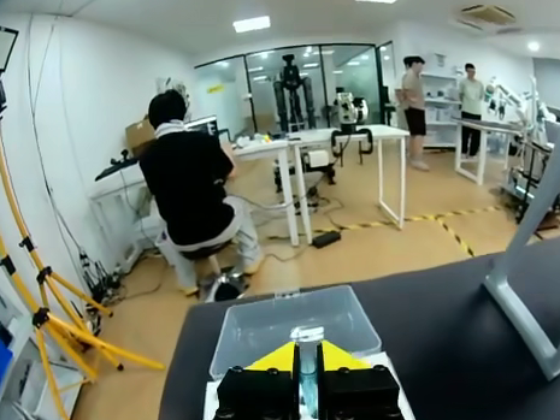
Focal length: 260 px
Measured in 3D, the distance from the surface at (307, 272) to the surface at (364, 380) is 1.512 metres.
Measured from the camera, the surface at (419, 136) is 2.912 metres away.
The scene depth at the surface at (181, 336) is 0.272 metres.
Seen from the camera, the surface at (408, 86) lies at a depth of 2.677 metres.
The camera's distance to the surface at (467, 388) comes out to 0.139 metres.
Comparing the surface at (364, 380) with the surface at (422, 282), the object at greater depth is the surface at (422, 282).
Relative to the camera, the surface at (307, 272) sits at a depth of 1.544 metres.
